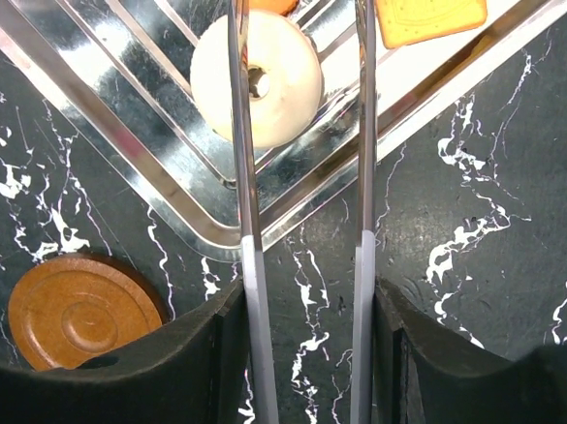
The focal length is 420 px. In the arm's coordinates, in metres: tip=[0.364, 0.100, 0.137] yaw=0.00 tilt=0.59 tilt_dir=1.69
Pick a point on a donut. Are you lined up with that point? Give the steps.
Donut: at (284, 65)
Going straight down, the gripper lands at: (332, 209)
Offset right in the picture ~ -0.022 m
Offset up in the picture ~ 0.083 m
Picture right, in the arm's axes = (cos(yaw), sin(yaw)) = (cos(0.00), sin(0.00)) = (1.000, 0.000)
Picture up, in the arm's axes = (-sin(yaw), cos(yaw)) = (0.000, 1.000)
Move = offset right * picture right + offset up * picture up = -0.022 * (1.000, 0.000) + 0.083 * (0.000, 1.000) = (-0.022, 0.083) m
Target = tip + move = (0.364, 0.100) + (-0.022, 0.083) = (0.342, 0.183) m
Distance to move = sqrt((-0.022)**2 + 0.083**2) = 0.086 m
Lined up (within 0.02 m)? 0.086 >= 0.02, so no
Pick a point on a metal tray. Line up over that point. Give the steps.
Metal tray: at (99, 50)
Going straight down, the gripper lands at: (332, 209)
Offset right in the picture ~ -0.135 m
Offset up in the picture ~ 0.095 m
Picture right, in the arm's axes = (cos(yaw), sin(yaw)) = (cos(0.00), sin(0.00)) = (1.000, 0.000)
Picture up, in the arm's axes = (-sin(yaw), cos(yaw)) = (0.000, 1.000)
Move = offset right * picture right + offset up * picture up = -0.135 * (1.000, 0.000) + 0.095 * (0.000, 1.000) = (-0.135, 0.095) m
Target = tip + move = (0.364, 0.100) + (-0.135, 0.095) = (0.229, 0.195) m
Distance to move = sqrt((-0.135)**2 + 0.095**2) = 0.165 m
Already lined up (within 0.02 m)? 0.165 >= 0.02, so no
